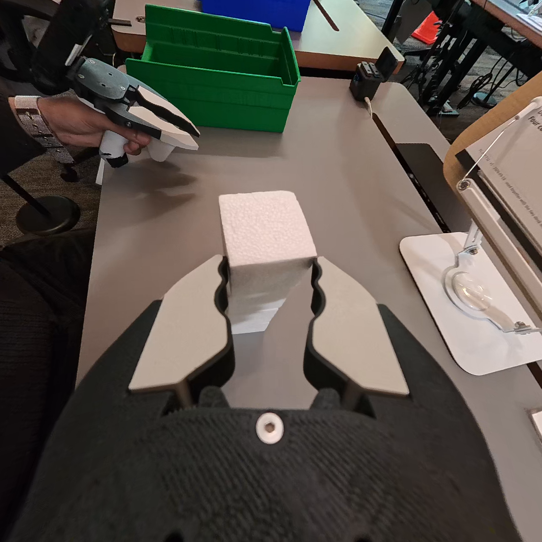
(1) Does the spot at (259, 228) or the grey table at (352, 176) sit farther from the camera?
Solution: That's the grey table at (352, 176).
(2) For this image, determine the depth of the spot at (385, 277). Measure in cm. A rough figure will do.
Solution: 36 centimetres or so.
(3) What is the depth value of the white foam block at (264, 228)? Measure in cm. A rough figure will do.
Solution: It's about 13 centimetres away.
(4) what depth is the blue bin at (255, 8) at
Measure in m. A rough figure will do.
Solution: Somewhere near 0.58 metres.
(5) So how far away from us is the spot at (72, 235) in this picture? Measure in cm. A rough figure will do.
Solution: Close to 42 centimetres.
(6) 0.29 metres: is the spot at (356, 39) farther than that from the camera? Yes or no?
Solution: yes
